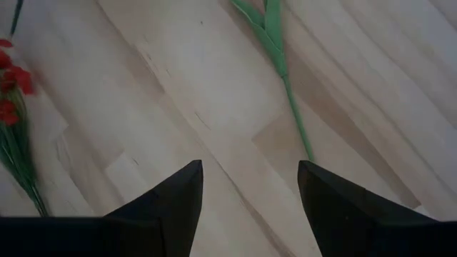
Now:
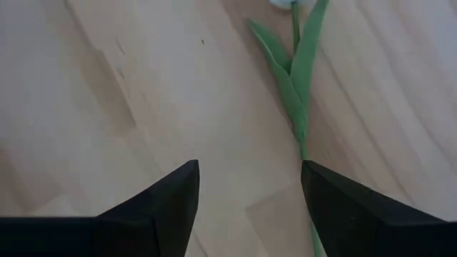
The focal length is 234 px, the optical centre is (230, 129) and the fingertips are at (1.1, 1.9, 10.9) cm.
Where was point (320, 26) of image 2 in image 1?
out of view
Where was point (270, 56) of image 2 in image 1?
[248, 18]
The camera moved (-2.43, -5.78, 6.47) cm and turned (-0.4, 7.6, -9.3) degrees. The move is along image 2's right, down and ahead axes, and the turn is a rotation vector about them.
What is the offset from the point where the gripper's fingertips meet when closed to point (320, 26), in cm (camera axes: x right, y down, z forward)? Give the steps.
In image 1: out of view, so can't triangulate
Estimated depth ≈ 17.7 cm
Right of the camera = (x - centre x) * depth / focal length = (320 - 230) * 17.7 / 234 = 6.8 cm
Down from the camera = (y - centre y) * depth / focal length = (26 - 129) * 17.7 / 234 = -7.8 cm
Offset = (right, down, depth) - fingertips = (6.8, -7.8, 17.7) - (1.1, 1.9, 10.9) = (5.7, -9.7, 6.8) cm
Between the fingers? no
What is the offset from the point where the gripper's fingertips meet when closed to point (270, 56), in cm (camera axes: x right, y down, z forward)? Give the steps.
In image 1: (248, 18)
Lens distortion: small
Without the rotation = (248, 18) rotated by (0.4, -7.6, 9.3) degrees = (235, 19)
Shift in y = 19 - 56 = -37 px
Pixels from centre = 19 - 129 = -110 px
Depth = (focal length * move down - pixels from centre * move ahead) / shift = (234 * (-5.78) - (-110) * 6.47) / (-37) = (-1352.52 - (-711.7)) / (-37) = -640.82 / (-37) = 17.3 cm
Right of the camera = (x - centre x) * depth / focal length = (270 - 230) * 17.3 / 234 = 3.0 cm
Down from the camera = (y - centre y) * depth / focal length = (56 - 129) * 17.3 / 234 = -5.4 cm
Offset = (right, down, depth) - fingertips = (3.0, -5.4, 17.3) - (1.1, 1.9, 10.9) = (1.9, -7.3, 6.4) cm
Between the fingers? no
